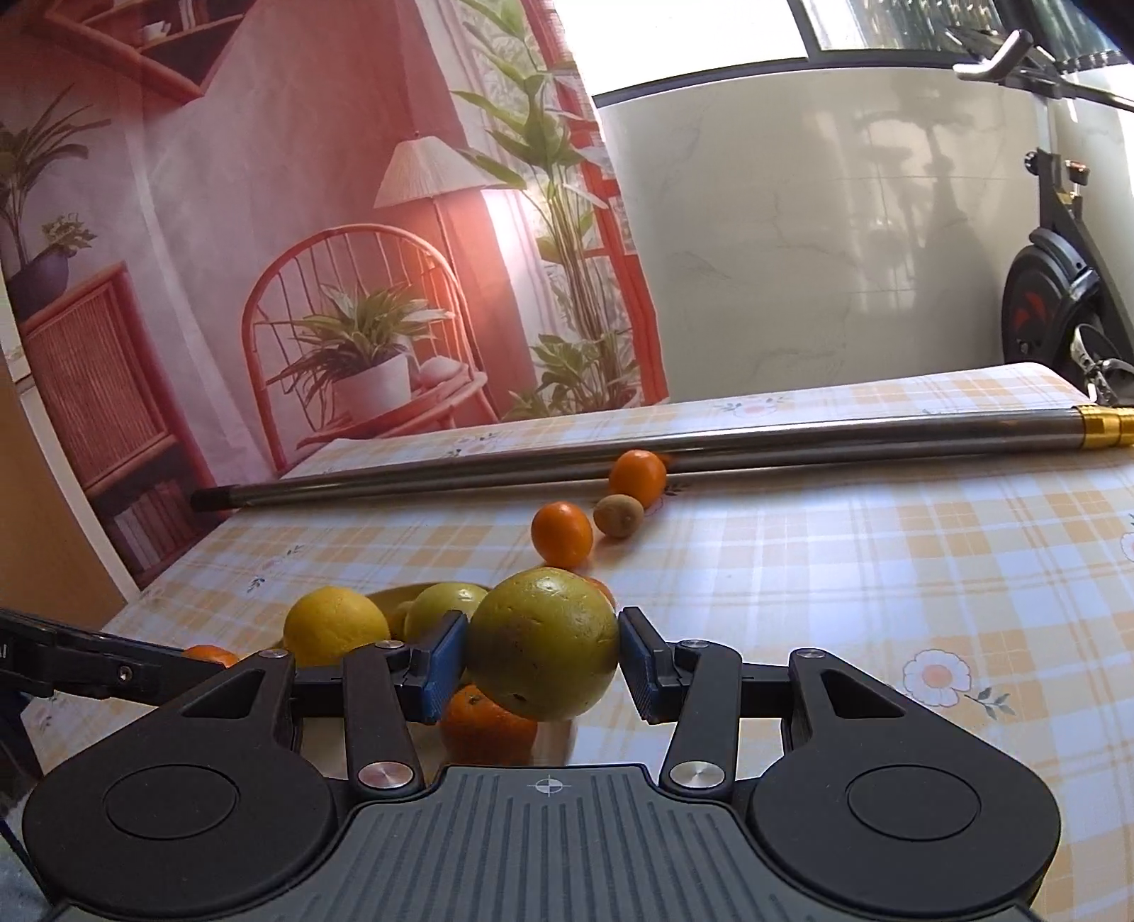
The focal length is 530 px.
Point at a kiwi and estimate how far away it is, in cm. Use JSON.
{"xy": [619, 515], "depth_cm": 30.4}
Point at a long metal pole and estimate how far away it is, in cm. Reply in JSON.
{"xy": [709, 450], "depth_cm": 33.5}
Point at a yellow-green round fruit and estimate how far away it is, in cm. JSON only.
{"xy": [543, 642], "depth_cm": 11.7}
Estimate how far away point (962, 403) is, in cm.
32.1
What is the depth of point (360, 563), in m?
0.378
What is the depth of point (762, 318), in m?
1.241
